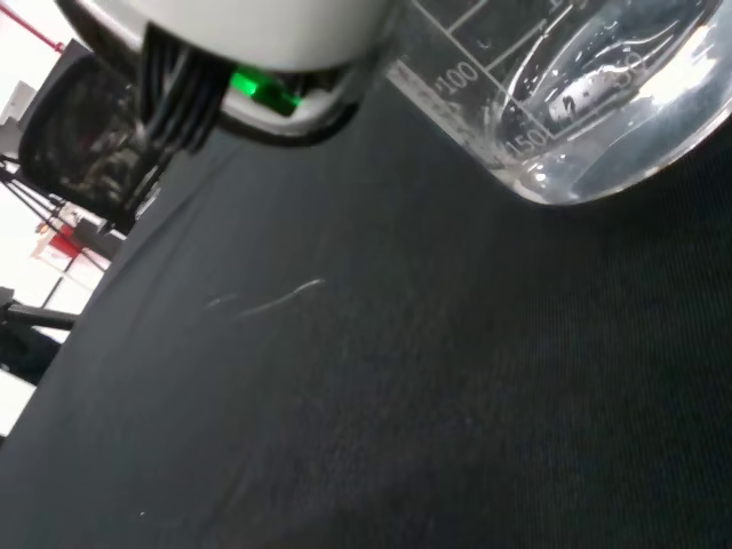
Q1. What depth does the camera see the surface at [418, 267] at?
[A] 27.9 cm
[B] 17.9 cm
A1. B

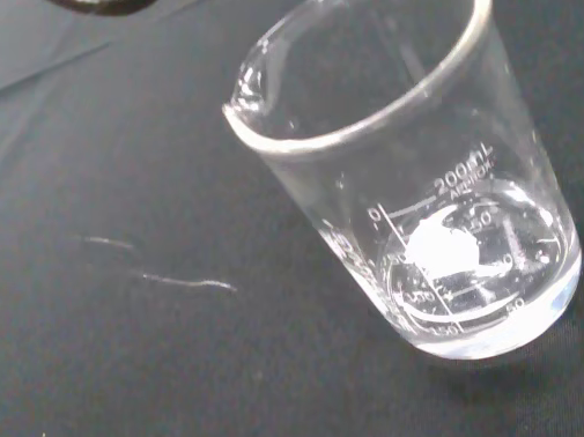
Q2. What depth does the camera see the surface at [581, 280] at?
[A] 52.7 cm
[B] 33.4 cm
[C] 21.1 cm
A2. C

